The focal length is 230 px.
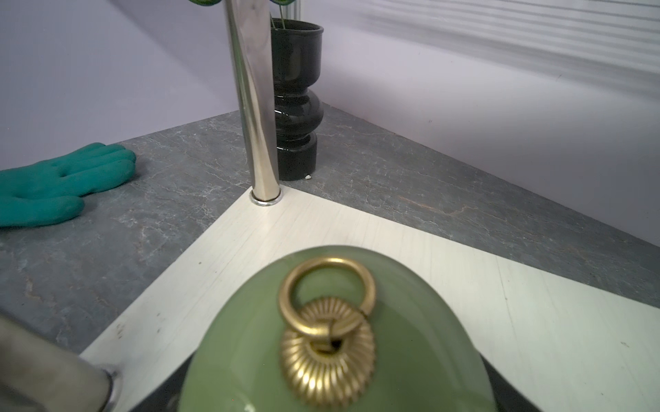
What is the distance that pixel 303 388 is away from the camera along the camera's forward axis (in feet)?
0.173

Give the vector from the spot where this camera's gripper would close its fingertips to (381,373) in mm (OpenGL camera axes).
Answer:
(11, 12, 40)

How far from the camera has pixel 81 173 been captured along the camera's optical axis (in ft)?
0.919

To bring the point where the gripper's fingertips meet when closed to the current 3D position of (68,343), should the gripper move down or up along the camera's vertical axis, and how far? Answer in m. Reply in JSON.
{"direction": "down", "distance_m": 0.052}

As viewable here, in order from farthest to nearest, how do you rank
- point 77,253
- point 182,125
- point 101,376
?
point 182,125
point 77,253
point 101,376

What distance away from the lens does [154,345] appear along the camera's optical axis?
126mm

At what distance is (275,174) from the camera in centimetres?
20.4

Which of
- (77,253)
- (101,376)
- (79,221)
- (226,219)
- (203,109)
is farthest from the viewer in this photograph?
(203,109)

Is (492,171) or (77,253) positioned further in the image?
(492,171)

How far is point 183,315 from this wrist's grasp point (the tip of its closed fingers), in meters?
0.100

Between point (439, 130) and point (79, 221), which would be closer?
point (79, 221)

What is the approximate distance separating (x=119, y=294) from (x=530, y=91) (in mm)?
577

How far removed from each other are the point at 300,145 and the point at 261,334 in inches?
11.25

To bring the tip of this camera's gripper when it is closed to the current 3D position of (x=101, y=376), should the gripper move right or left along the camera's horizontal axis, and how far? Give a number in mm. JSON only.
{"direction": "left", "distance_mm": 109}

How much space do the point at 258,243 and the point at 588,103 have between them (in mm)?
480

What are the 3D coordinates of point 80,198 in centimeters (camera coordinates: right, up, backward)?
(-28.5, 0.2, -26.2)

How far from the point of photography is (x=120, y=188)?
30.1 cm

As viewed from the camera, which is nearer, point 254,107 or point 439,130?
point 254,107

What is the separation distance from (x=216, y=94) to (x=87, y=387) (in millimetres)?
525

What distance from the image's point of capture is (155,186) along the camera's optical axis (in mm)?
309

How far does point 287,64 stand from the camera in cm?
23.4

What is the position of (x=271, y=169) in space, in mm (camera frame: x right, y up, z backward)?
(-50, 24, -195)

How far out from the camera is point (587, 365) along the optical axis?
144 mm

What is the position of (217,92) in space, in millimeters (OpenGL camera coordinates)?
(-252, 223, -509)

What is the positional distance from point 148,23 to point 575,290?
633mm

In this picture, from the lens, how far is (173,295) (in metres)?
0.146

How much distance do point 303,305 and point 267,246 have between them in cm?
12.1
